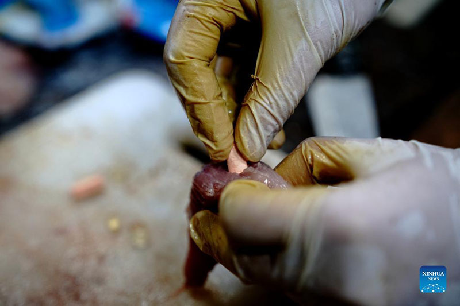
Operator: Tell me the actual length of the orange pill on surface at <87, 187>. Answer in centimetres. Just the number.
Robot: 2.5
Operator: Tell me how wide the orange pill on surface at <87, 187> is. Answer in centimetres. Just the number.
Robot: 1.4
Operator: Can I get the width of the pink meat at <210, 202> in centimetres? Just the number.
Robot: 5.0
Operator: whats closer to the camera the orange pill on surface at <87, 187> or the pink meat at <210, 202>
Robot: pink meat
